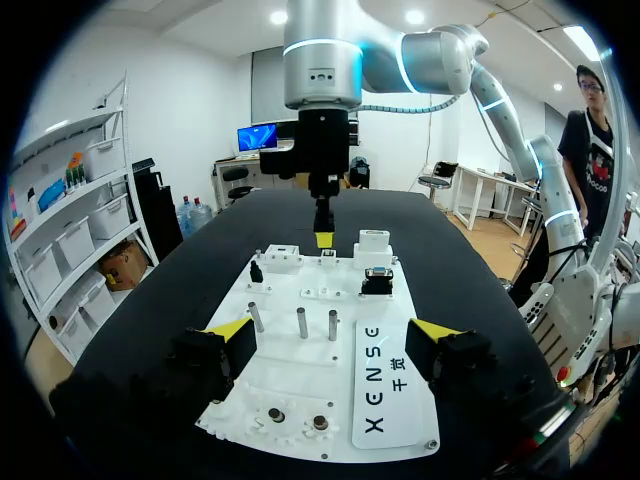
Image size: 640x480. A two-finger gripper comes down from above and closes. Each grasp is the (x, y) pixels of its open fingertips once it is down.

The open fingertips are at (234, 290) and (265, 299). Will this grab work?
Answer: No

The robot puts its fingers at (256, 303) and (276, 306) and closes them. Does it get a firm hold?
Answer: No

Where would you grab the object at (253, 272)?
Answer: [[245, 284], [270, 279]]

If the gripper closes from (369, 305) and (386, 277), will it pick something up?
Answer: Yes

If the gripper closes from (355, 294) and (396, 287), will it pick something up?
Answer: Yes

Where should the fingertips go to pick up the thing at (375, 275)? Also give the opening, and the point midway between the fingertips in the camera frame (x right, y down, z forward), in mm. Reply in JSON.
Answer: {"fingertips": [[350, 286], [402, 292]], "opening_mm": 68, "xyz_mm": [60, 58, 262]}

